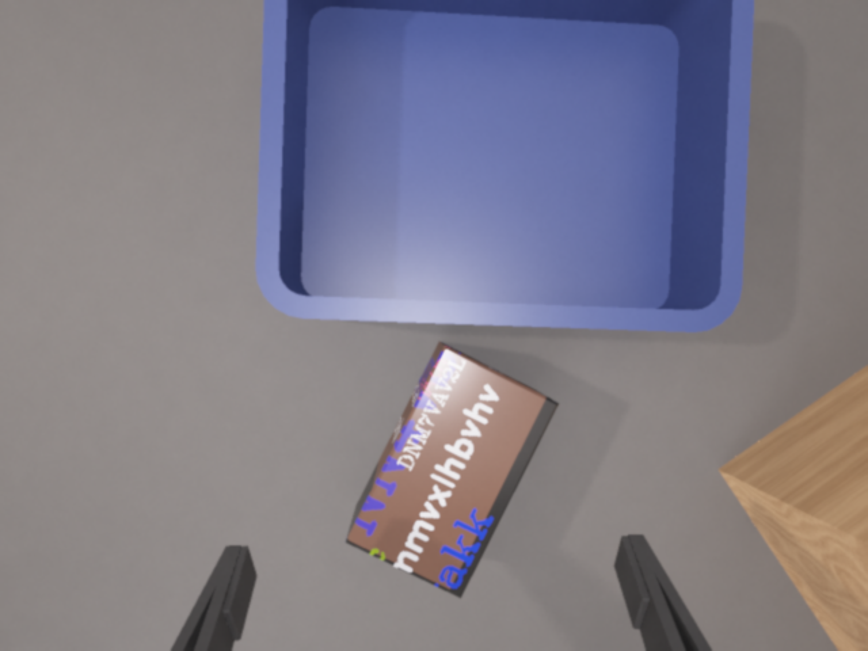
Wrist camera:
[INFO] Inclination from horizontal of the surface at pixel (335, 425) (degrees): 0
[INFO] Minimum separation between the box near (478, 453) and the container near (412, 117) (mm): 6
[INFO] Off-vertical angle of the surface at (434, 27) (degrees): 90
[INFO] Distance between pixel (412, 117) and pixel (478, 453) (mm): 105
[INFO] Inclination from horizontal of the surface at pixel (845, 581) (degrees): 90
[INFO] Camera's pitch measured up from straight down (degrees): 2
